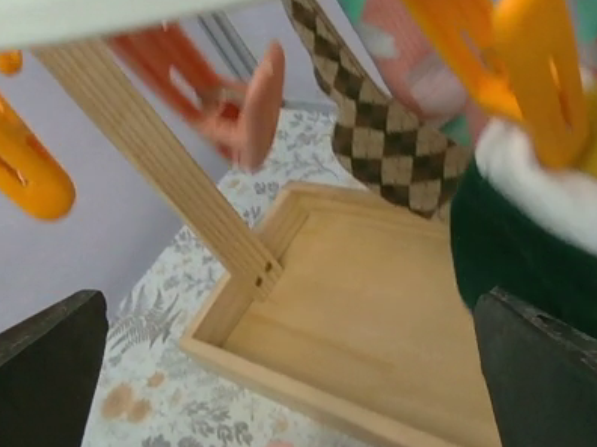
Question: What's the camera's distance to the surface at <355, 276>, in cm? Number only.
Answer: 69.4

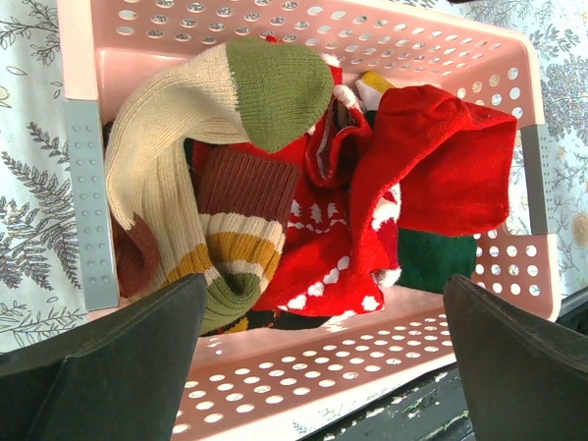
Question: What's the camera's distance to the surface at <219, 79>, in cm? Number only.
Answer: 17.2

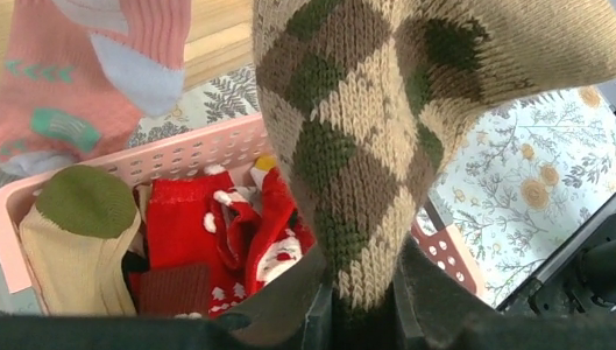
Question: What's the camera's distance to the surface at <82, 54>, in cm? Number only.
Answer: 28.5

